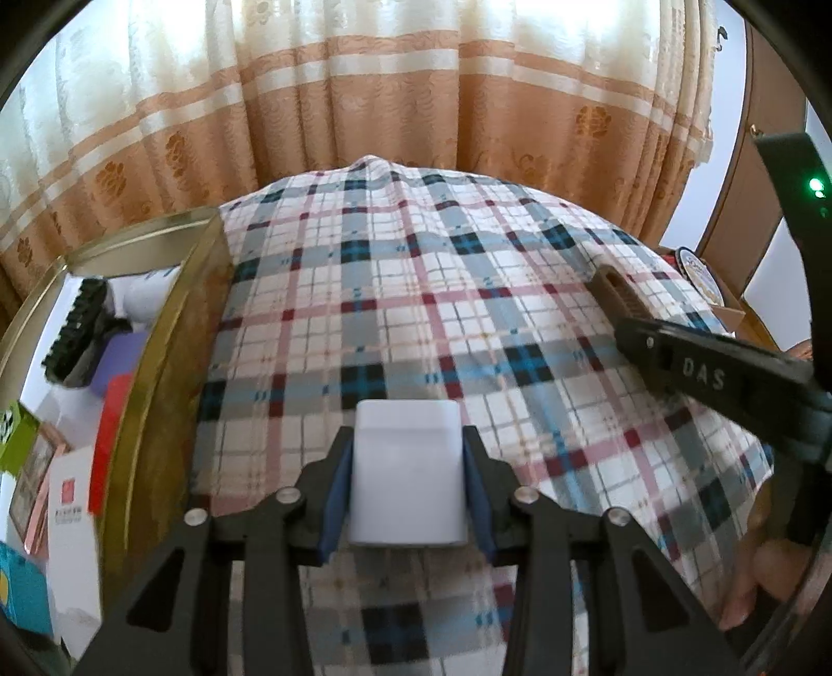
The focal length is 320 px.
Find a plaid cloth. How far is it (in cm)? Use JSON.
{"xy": [379, 280], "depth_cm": 19.1}
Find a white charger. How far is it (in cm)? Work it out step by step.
Position in the image: (408, 470)
Endpoints: (351, 473), (464, 473)
Apparent size = 464 − 351 = 113 px
Physical size ≈ 3.7 cm
Distance from the camera = focal length × physical size ÷ apparent size = 320 × 3.7 ÷ 113 = 10.5 cm
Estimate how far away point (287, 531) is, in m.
0.07
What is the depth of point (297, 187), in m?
0.27
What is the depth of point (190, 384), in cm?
12.7
